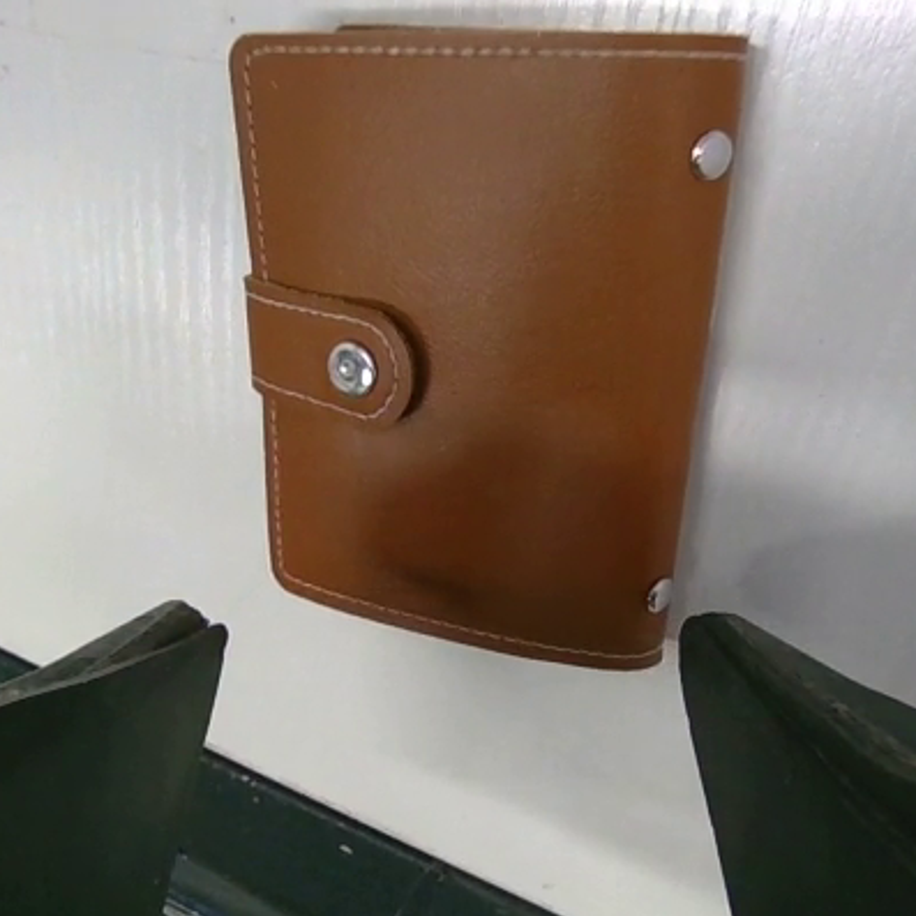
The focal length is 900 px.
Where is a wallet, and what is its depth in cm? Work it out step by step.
Pixel: (485, 208)
Endpoints: (473, 643), (489, 30)
Apparent size = √((489 - 473)² + (643 - 30)²) = 613 px
Physical size ≈ 10.5 cm
Distance = focal length × physical size / apparent size = 900 × 10.5 / 613 = 15.4 cm
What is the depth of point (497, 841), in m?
0.218
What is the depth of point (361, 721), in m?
0.219
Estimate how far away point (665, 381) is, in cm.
14.2
